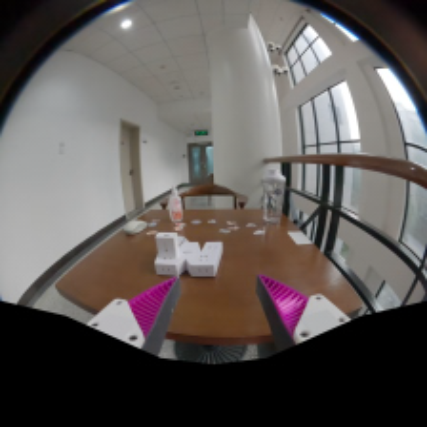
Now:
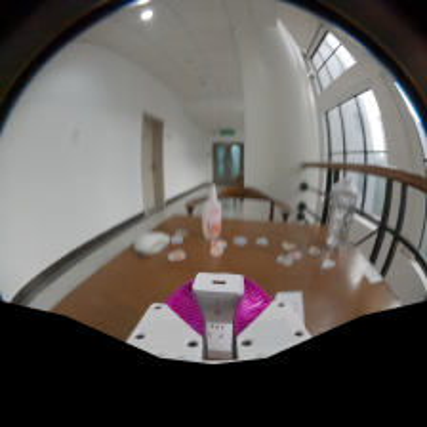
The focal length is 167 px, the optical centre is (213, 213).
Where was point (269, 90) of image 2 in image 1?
[233, 95]
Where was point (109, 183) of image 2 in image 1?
[92, 190]
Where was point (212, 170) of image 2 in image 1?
[188, 171]
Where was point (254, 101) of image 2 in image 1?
[220, 107]
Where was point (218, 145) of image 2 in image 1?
[193, 146]
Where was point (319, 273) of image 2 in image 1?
[249, 238]
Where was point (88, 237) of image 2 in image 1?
[77, 242]
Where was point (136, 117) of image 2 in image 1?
[114, 125]
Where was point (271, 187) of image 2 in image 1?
[237, 183]
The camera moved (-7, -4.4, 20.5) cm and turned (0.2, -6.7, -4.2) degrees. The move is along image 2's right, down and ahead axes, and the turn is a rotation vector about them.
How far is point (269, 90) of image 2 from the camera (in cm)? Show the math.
Same point in image 1: (233, 95)
Lens distortion: too large to triangulate
Depth ≈ 126.2 cm
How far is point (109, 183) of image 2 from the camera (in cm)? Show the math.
Same point in image 1: (92, 190)
Lens distortion: too large to triangulate
Depth ≈ 210.4 cm
